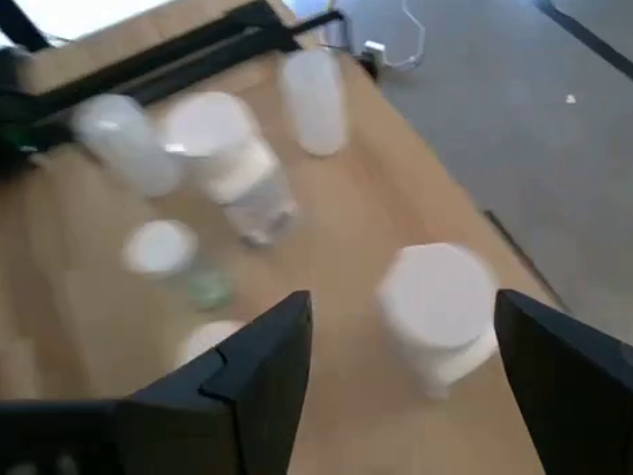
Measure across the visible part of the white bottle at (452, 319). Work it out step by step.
Actual size ≈ 5.3 cm
Opposite edges: (407, 246), (479, 364)
Size in the image = √((479 - 407)² + (364 - 246)²) = 138 px
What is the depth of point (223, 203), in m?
0.212
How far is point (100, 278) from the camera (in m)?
0.422
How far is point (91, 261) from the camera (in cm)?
43.3
